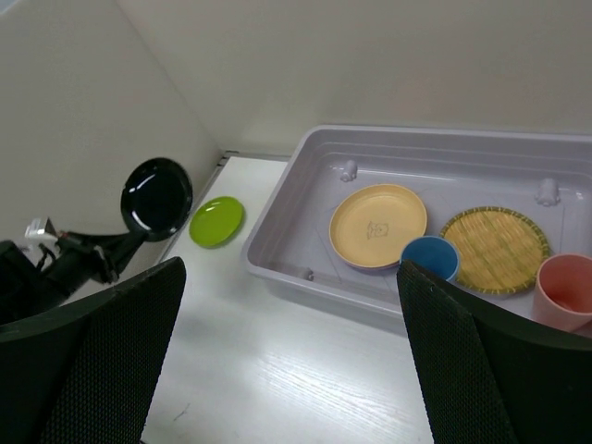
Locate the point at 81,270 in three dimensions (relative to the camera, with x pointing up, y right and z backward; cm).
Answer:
(-7.8, -33.9, -54.8)

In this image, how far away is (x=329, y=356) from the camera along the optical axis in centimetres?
65.2

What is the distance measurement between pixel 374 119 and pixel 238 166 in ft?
1.423

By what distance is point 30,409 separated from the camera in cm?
6.7

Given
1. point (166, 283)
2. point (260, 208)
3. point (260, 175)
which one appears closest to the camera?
point (166, 283)

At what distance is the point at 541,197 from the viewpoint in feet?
2.238

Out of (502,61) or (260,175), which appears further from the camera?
(260,175)

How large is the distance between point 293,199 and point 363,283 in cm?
24.6

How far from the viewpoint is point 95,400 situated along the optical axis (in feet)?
0.283

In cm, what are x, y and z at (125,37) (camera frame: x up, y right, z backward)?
(41.0, -40.3, -81.0)

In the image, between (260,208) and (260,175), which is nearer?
(260,208)

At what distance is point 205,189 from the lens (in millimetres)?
1053

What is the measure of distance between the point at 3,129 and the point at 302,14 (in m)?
0.570

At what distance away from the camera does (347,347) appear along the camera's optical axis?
652 millimetres

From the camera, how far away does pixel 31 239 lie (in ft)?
1.876

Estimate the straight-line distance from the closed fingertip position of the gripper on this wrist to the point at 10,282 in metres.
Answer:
0.500

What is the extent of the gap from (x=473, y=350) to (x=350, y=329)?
0.615 metres

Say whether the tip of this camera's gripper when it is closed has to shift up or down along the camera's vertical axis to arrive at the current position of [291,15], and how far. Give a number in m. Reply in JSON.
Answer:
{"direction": "up", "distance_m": 0.383}

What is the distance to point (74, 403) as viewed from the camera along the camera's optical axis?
0.079m

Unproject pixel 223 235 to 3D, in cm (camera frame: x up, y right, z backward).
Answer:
(-4.0, -19.9, -89.4)

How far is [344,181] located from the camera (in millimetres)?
871

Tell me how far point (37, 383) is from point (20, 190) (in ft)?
2.579

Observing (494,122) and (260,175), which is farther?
(260,175)

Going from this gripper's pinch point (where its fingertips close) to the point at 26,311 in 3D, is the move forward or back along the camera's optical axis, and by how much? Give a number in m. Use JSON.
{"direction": "forward", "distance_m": 0.336}

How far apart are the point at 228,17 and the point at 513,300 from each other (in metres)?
0.732

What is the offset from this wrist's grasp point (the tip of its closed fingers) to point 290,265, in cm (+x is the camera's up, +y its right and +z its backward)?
(-8.1, -2.3, -63.6)

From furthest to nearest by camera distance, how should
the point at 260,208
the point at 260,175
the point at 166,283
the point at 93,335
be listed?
the point at 260,175
the point at 260,208
the point at 166,283
the point at 93,335
